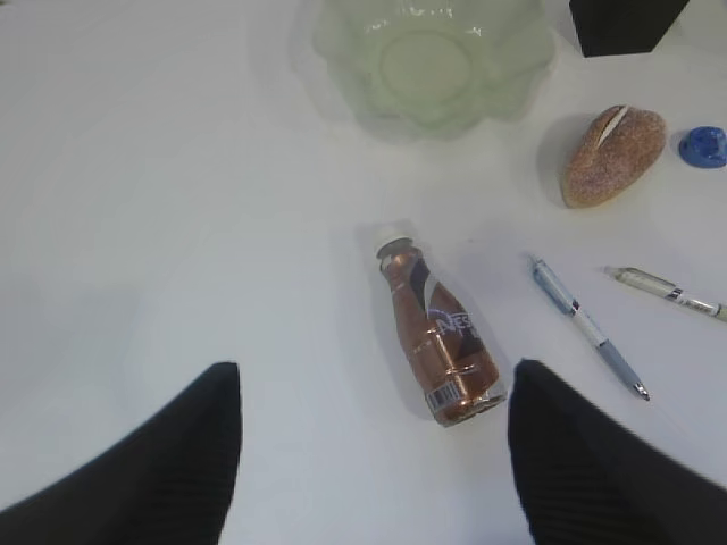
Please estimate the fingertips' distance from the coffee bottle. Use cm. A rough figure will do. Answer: 29
